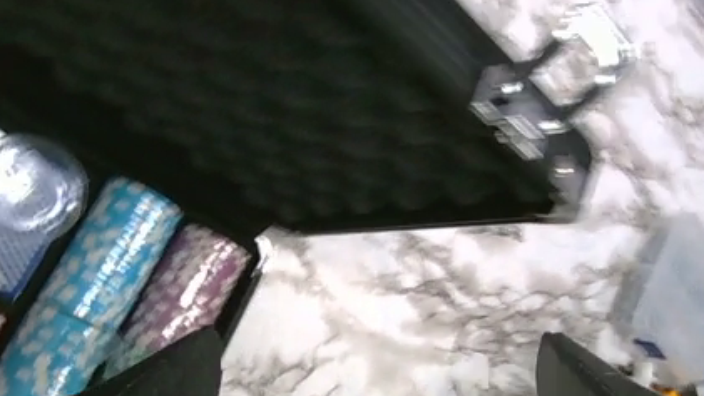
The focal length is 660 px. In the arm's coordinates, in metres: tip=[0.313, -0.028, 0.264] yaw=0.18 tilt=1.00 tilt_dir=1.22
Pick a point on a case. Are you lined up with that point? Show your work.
Case: pixel (206, 22)
Where the gripper would land, going straight down: (126, 282)
Error right in the picture ≈ -0.006 m, after correcting for the viewing angle (in raw pixels, the point is right of the landing spot)
Error up in the picture ≈ 0.092 m
Picture right, in the arm's axes = (cos(yaw), sin(yaw)) = (cos(0.18), sin(0.18)) = (0.984, 0.179)
Picture up, in the arm's axes = (-sin(yaw), cos(yaw)) = (-0.179, 0.984)
Move = error right × picture right + error up × picture up = -0.006 × (0.984, 0.179) + 0.092 × (-0.179, 0.984) = (-0.022, 0.089) m
Target = tip + move = (0.313, -0.028) + (-0.022, 0.089) = (0.291, 0.061) m
Length of the move = √((-0.022)² + 0.089²) = 0.092 m
Lined up (within 0.02 m)? 0.092 ≥ 0.02, so no
